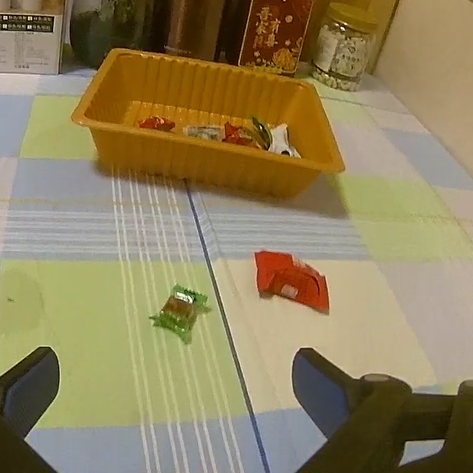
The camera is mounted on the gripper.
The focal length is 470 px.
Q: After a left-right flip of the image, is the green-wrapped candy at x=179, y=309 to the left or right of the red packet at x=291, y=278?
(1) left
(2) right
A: 2
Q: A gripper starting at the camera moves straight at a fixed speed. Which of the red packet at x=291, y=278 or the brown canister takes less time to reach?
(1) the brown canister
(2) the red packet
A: 2
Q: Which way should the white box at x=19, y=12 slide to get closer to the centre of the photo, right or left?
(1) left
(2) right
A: 2
